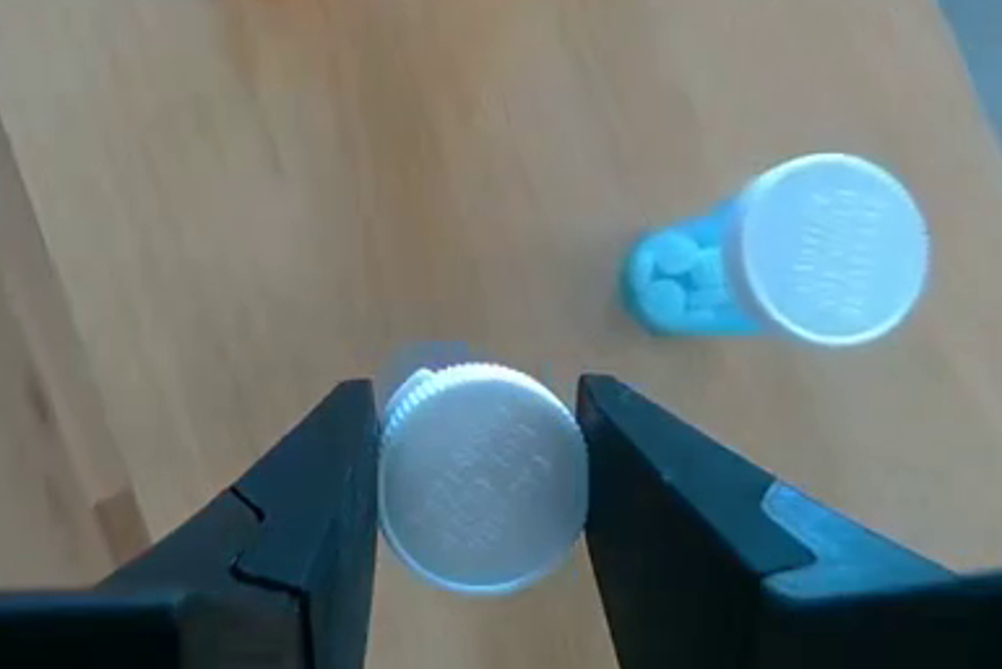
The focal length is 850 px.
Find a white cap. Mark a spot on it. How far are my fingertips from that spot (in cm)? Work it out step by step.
Where the fingertips would meet: at (483, 411), depth: about 10.9 cm
White cap: at (480, 441), depth: about 9.7 cm
Forward = object depth - fingertip depth = 9.7 - 10.9 = -1.2 cm
Right of the fingertips: about -0.1 cm
Down from the fingertips: about 0.1 cm
Distance = sqrt(forward^2 + right^2 + down^2) = sqrt((-1.2)^2 + (-0.1)^2 + 0.1^2) = 1.2 cm
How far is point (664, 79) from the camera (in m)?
0.177
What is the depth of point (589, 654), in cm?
16.7
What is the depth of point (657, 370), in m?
0.172
